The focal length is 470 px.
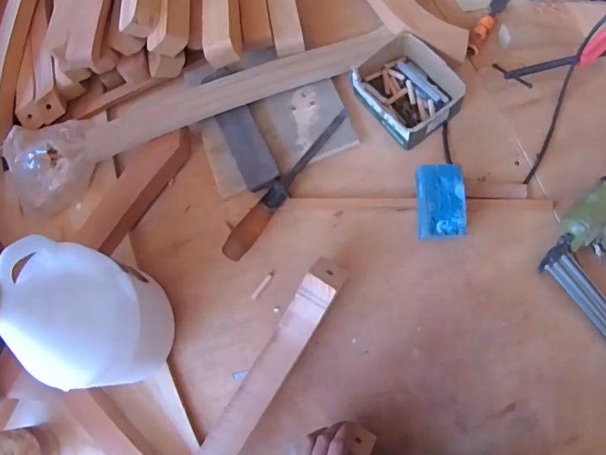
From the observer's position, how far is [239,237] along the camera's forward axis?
59.5 cm

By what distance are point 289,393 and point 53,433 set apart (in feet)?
1.145

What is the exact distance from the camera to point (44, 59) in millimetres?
669

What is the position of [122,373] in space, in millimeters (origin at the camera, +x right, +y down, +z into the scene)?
(-196, 153, 452)

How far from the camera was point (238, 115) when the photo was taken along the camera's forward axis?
639 mm

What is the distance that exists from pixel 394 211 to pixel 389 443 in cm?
30.5

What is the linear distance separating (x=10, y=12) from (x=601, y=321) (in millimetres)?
1078

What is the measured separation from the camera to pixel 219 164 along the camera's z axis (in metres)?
0.636

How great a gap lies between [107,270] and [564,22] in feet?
2.559

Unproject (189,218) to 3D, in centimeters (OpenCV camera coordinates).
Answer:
(-15.9, -1.2, 63.5)

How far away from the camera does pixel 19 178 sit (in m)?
0.603

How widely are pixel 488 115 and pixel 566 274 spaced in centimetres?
25.9

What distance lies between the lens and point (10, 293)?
321 millimetres

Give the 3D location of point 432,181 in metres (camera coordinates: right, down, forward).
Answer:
(0.159, -0.057, 0.556)

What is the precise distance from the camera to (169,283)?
1.999 feet

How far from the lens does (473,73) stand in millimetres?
648

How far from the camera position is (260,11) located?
25.02 inches

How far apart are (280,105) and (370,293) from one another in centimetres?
29.3
